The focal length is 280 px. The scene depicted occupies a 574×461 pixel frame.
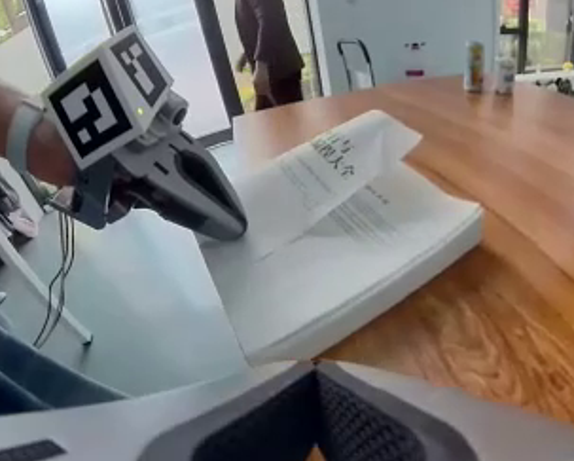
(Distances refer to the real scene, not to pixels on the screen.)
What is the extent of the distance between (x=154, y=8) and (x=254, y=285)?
10.515 feet

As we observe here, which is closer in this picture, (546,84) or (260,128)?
(260,128)

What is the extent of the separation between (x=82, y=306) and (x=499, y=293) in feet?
6.443

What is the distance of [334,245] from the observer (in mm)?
255

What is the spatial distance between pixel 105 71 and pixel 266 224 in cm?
18.7

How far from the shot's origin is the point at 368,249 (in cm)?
24.5

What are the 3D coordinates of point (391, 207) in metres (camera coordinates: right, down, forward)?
(0.106, -0.023, 0.280)

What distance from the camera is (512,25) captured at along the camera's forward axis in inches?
111.25

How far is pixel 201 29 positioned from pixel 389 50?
1908mm

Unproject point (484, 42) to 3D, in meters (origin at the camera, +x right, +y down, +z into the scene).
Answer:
(2.362, -2.313, 2.630)

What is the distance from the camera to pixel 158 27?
7.670 feet

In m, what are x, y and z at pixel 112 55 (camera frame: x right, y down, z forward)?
(-0.113, -0.109, 0.152)

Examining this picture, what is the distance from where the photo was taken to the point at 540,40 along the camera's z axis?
9.947ft

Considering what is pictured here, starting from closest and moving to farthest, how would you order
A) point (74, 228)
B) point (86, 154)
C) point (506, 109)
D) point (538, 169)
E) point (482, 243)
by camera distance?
point (86, 154), point (482, 243), point (538, 169), point (506, 109), point (74, 228)

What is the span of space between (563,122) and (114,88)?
80.0 centimetres

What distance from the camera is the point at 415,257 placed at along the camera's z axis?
0.749ft

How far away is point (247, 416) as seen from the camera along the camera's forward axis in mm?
67

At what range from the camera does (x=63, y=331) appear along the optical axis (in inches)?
54.27

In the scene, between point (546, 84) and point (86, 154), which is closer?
point (86, 154)

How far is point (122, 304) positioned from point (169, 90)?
157.0 cm

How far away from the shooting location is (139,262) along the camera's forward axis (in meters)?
1.732

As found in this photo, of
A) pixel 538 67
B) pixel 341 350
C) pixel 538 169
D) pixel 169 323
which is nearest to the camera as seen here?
pixel 341 350
